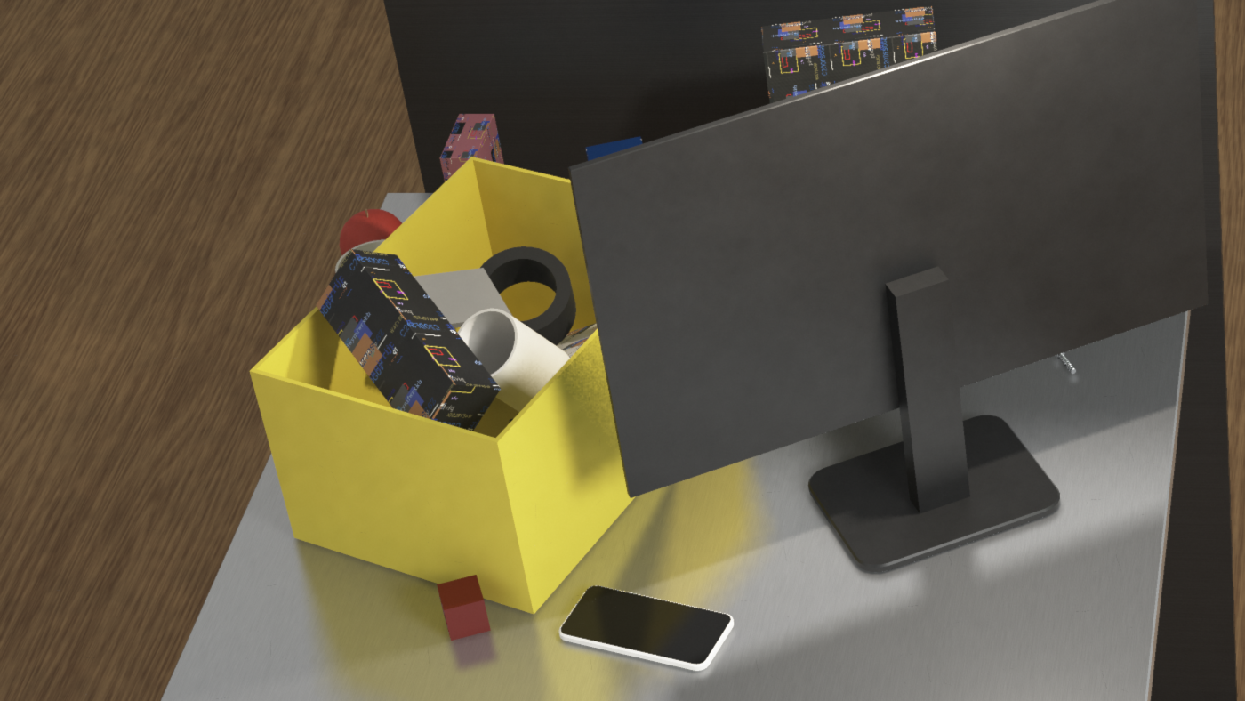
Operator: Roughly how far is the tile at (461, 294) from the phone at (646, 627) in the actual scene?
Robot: 0.43 m
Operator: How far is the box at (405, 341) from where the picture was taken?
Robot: 3.08 m
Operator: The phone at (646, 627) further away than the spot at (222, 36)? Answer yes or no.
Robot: no
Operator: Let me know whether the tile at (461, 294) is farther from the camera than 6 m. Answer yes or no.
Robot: no
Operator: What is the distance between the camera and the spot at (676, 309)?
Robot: 2.93 m
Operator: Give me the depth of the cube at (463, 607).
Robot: 3.08 m
